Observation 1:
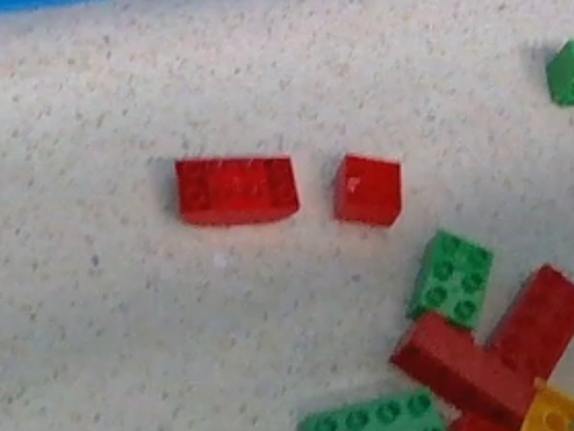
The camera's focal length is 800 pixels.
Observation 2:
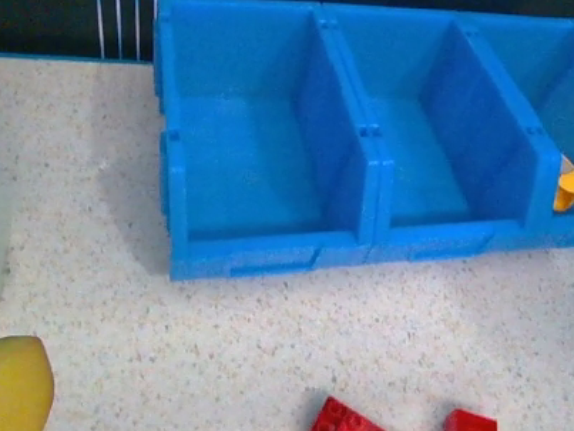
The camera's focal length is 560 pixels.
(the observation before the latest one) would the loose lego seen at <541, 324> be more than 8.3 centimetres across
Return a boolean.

false

